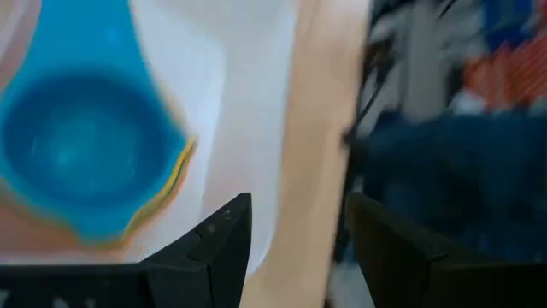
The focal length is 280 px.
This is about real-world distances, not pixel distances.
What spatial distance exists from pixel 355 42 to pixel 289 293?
368 mm

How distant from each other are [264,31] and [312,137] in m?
0.13

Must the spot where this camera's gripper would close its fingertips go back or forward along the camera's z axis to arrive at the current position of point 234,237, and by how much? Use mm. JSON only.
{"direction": "back", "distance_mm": 36}

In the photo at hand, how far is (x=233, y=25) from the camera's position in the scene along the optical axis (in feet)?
0.89

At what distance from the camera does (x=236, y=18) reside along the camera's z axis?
27.5cm

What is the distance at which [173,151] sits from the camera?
14.4cm

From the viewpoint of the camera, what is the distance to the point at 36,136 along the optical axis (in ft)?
0.36

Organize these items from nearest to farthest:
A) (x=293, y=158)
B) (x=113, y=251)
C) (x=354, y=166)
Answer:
(x=113, y=251), (x=293, y=158), (x=354, y=166)

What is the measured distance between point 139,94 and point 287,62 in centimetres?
21.3

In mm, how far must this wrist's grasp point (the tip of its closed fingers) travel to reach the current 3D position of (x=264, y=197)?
163

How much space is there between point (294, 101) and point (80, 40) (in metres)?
0.22

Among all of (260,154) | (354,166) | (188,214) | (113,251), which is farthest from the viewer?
(354,166)

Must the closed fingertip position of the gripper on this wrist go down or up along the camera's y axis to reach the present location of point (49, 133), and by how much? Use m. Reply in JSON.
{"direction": "up", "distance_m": 0.028}

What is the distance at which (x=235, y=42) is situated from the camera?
27.1cm

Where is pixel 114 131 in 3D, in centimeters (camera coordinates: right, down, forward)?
(-7.6, -1.2, 12.9)

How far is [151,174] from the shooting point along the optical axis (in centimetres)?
13.7

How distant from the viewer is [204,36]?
0.25 m

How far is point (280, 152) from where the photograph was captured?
0.29m

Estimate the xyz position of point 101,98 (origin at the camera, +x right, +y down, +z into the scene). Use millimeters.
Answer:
(-81, -27, 127)

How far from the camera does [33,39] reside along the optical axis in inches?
4.45

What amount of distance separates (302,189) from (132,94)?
209 mm

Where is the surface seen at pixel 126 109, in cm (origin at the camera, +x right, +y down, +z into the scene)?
(-7.3, -2.3, 13.3)

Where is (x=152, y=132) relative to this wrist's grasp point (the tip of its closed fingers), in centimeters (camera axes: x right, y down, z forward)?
(-7.2, -3.1, 2.9)

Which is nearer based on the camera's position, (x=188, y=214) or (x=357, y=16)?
(x=188, y=214)

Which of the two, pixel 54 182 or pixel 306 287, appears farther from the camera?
pixel 306 287

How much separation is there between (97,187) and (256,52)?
0.21 metres

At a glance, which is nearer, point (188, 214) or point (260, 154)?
point (188, 214)
